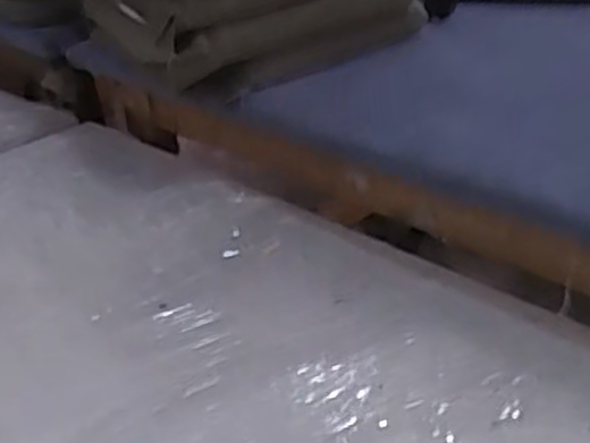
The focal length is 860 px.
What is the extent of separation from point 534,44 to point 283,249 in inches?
18.54

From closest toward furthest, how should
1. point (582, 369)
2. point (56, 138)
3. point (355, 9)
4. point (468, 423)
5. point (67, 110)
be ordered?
point (468, 423) → point (582, 369) → point (355, 9) → point (56, 138) → point (67, 110)

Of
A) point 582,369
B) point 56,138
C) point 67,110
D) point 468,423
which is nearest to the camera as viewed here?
point 468,423

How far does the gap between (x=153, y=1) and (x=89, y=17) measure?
13.27 inches

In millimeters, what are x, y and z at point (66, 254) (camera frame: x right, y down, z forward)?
(-327, 47, 1195)

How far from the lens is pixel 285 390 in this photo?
0.939 meters

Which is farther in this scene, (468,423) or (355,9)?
(355,9)

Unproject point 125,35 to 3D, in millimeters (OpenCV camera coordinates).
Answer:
(-293, -321, 1457)

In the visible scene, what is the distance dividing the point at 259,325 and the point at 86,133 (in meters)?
0.707

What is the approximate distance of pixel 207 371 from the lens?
3.206ft

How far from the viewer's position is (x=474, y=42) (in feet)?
4.489

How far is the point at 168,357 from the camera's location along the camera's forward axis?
100.5 centimetres

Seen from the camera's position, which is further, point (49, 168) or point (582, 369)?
point (49, 168)

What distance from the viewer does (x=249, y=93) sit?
50.67 inches

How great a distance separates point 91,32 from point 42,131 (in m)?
0.209

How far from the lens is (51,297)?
3.589 ft

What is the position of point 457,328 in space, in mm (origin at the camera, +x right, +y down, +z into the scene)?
(187, 125, 1030)

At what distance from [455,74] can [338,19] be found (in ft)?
0.673

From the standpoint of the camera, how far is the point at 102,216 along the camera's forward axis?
1282 mm

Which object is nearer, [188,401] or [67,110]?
[188,401]

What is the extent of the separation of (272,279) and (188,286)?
0.369 feet

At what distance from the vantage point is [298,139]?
4.203 ft

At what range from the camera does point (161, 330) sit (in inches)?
41.10
